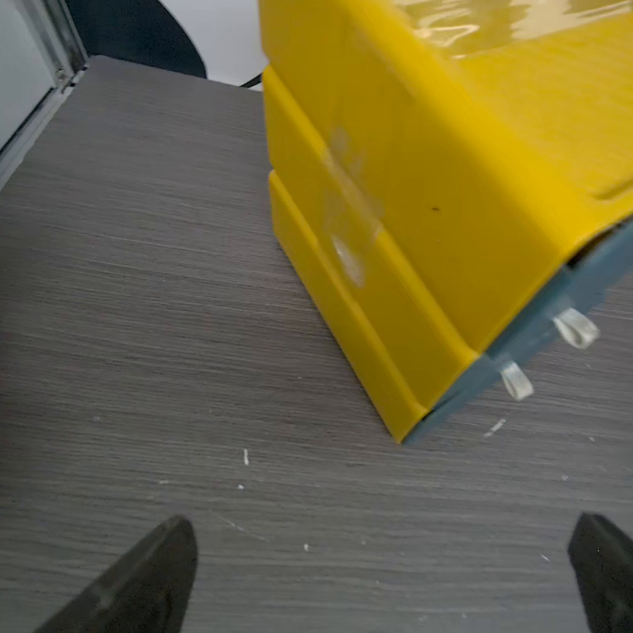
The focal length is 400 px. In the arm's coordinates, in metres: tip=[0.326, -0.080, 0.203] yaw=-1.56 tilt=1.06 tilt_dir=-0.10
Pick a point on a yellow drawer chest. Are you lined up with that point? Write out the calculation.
Yellow drawer chest: pixel (476, 203)
Where the gripper would land, going straight down: (318, 575)
Offset right in the image ≈ 0.028 m
Offset up in the image ≈ 0.087 m
Image right, in the arm's axes = (cos(yaw), sin(yaw)) = (cos(-1.56), sin(-1.56)) = (0.011, -1.000)
Image up, in the arm's axes = (-sin(yaw), cos(yaw)) = (1.000, 0.011)
Move = offset right * image right + offset up * image up = 0.028 * (0.011, -1.000) + 0.087 * (1.000, 0.011) = (0.087, -0.027) m
Goal = tip + move = (0.326, -0.080) + (0.087, -0.027) = (0.413, -0.107) m
Length of the move = sqrt(0.087^2 + (-0.027)^2) = 0.091 m
Lined up (within 0.02 m)? 0.091 >= 0.02, so no
